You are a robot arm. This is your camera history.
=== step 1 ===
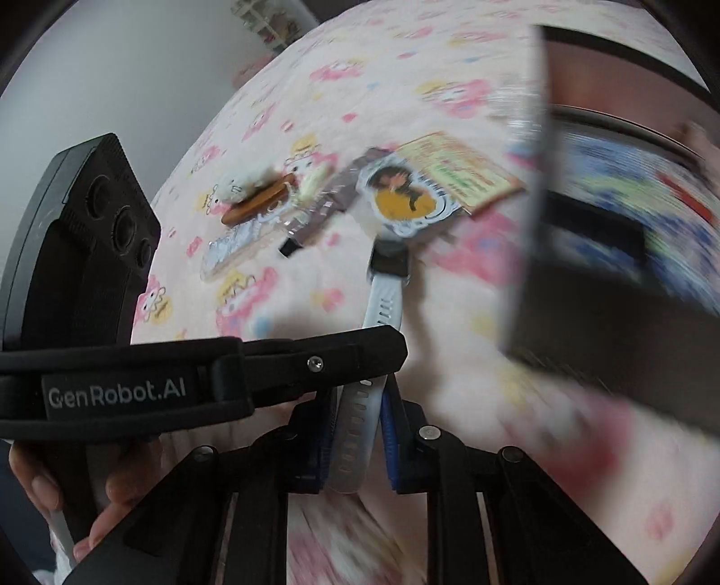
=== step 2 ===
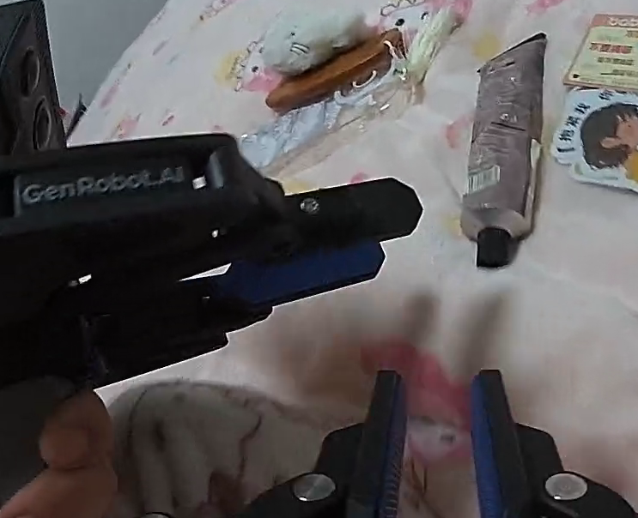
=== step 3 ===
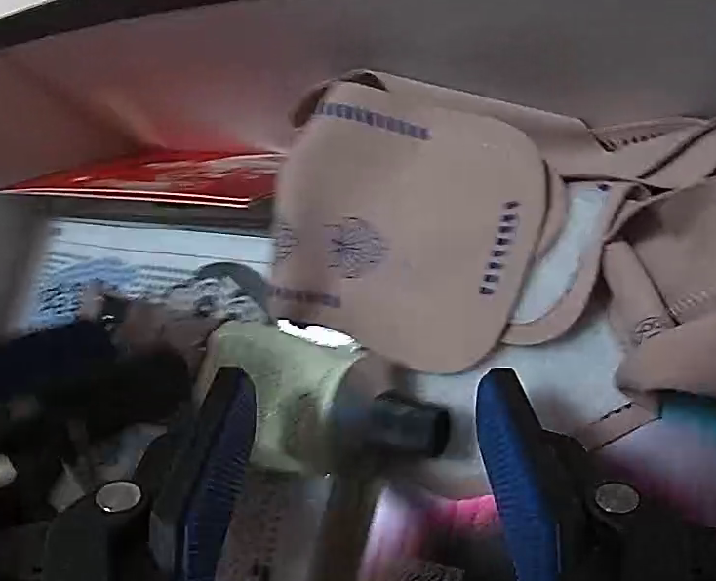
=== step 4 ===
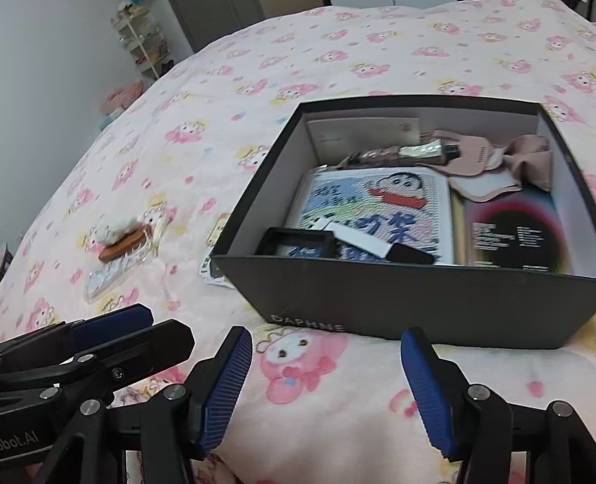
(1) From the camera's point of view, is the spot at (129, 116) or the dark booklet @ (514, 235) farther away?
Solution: spot at (129, 116)
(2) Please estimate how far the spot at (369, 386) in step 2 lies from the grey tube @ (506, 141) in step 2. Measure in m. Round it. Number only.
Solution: 0.13
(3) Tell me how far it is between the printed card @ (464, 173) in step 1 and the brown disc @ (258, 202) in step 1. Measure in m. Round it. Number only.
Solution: 0.21
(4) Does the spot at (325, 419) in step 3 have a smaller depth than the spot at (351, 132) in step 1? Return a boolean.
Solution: true
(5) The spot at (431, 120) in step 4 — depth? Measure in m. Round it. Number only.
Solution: 0.31
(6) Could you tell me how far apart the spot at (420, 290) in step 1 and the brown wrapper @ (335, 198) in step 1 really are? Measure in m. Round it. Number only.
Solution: 0.12
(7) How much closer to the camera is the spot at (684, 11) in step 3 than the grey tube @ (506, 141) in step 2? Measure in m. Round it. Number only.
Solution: 0.12
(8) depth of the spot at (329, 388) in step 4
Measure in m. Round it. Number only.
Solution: 0.22
